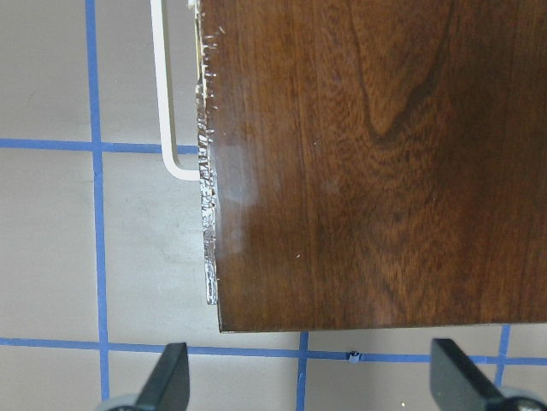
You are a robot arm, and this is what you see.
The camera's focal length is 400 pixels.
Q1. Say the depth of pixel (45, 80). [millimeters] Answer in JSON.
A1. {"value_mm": 425}

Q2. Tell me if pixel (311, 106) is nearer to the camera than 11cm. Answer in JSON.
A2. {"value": false}

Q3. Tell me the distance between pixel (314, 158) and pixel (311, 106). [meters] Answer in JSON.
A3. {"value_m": 0.029}

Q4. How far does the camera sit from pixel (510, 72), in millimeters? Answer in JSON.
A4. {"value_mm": 220}

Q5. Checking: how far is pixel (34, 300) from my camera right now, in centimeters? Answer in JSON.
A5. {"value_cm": 46.8}

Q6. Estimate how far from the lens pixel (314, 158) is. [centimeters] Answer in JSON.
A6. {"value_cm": 22.8}

